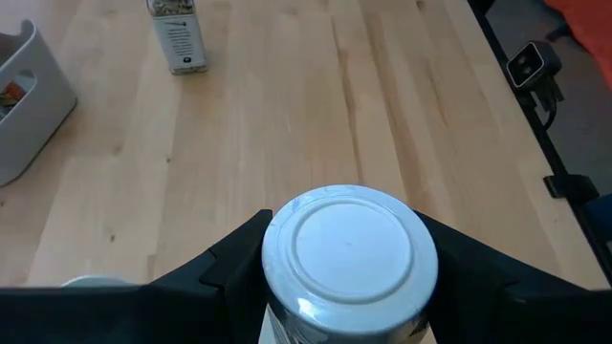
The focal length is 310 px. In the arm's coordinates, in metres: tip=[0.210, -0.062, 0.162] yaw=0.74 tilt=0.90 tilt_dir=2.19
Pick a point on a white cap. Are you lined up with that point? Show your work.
White cap: at (349, 258)
Where the gripper would land if it went straight down: (337, 229)
Error right in the image ≈ -0.005 m (as if seen from straight overhead; perspective puts the point's pixel right of the landing spot)
Error up in the image ≈ -0.019 m
Image right, in the arm's axes = (cos(yaw), sin(yaw)) = (cos(0.74), sin(0.74)) = (0.738, 0.674)
Image up, in the arm's axes = (-sin(yaw), cos(yaw)) = (-0.674, 0.738)
Move = error right × image right + error up × image up = -0.005 × (0.738, 0.674) + (-0.019) × (-0.674, 0.738) = (0.009, -0.017) m
Target = tip + move = (0.210, -0.062) + (0.009, -0.017) = (0.219, -0.079) m
Length of the move = √(0.009² + (-0.017)²) = 0.019 m
Lined up (within 0.02 m)? 0.019 < 0.02, so yes
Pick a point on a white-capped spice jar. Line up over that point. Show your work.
White-capped spice jar: at (173, 32)
Where the gripper would land if it went straight down: (337, 229)
Error right in the image ≈ -0.131 m
Error up in the image ≈ 0.241 m
Image right, in the arm's axes = (cos(yaw), sin(yaw)) = (cos(0.74), sin(0.74)) = (0.738, 0.674)
Image up, in the arm's axes = (-sin(yaw), cos(yaw)) = (-0.674, 0.738)
Move = error right × image right + error up × image up = -0.131 × (0.738, 0.674) + 0.241 × (-0.674, 0.738) = (-0.259, 0.090) m
Target = tip + move = (0.210, -0.062) + (-0.259, 0.090) = (-0.049, 0.028) m
Length of the move = √((-0.259)² + 0.090²) = 0.274 m
Lined up before the move (within 0.02 m)? 0.274 ≥ 0.02, so no
